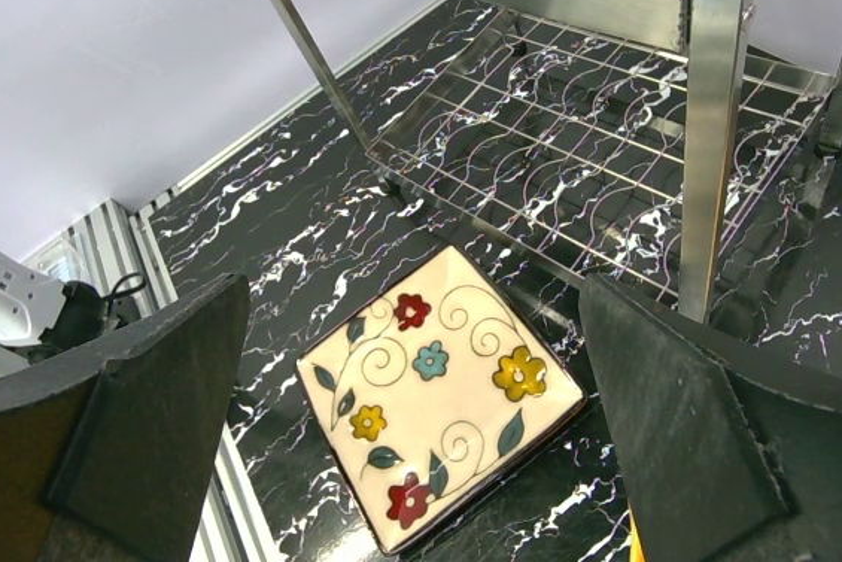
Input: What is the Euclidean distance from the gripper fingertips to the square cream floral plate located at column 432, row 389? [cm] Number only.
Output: 41.1
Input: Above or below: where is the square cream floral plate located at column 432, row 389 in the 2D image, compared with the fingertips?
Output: below
